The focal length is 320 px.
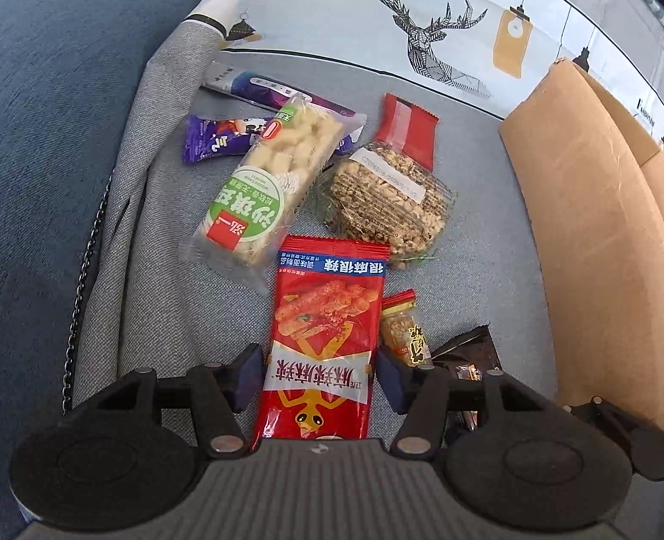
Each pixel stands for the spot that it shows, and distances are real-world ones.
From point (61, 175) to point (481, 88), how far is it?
45.3cm

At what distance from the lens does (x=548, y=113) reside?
0.229m

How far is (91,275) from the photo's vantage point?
5.03 inches

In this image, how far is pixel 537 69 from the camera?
0.365m

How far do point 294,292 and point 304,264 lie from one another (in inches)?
0.63

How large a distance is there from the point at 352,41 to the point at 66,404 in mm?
419

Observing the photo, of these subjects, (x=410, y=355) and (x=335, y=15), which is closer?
(x=410, y=355)

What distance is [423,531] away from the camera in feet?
0.123

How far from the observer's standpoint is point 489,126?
0.309 meters

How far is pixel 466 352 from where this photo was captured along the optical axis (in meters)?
0.183

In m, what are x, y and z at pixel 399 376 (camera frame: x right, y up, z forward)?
(0.025, -0.038, 0.110)

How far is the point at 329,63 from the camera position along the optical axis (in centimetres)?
27.2

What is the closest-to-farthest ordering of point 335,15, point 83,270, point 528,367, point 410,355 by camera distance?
point 83,270 < point 410,355 < point 528,367 < point 335,15

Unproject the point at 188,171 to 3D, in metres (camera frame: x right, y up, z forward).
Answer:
(-0.096, 0.067, 0.191)

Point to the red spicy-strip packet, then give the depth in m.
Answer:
(329,331), 0.158 m

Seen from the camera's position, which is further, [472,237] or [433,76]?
[433,76]

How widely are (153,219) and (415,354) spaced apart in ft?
0.540

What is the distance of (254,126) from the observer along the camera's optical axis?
194 millimetres
